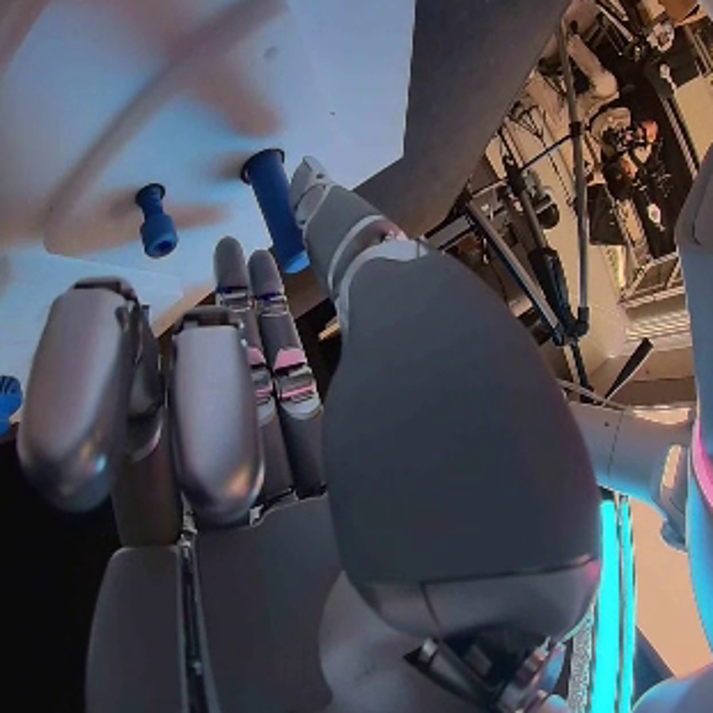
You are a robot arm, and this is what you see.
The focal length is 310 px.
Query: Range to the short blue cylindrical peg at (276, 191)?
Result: 0.11 m
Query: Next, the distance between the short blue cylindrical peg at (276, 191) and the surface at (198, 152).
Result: 0.03 m
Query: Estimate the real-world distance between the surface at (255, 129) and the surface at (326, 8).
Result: 0.05 m
